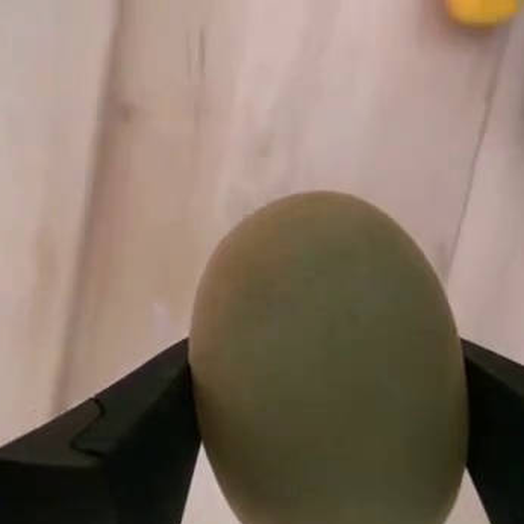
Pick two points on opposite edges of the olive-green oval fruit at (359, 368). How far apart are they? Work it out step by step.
Physical size ≈ 4.8 cm
Edges: (191, 368), (464, 368)
Size in the image = 464 - 191 = 273 px
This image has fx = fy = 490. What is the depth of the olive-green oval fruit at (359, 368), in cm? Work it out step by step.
Depth = focal length × physical size / size in the image = 490 × 4.8 / 273 = 8.6 cm
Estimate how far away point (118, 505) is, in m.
0.062
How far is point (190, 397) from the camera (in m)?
0.088
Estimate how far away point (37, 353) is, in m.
0.183
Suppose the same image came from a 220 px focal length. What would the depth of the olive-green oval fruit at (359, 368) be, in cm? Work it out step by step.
Depth = focal length × physical size / size in the image = 220 × 4.8 / 273 = 3.9 cm
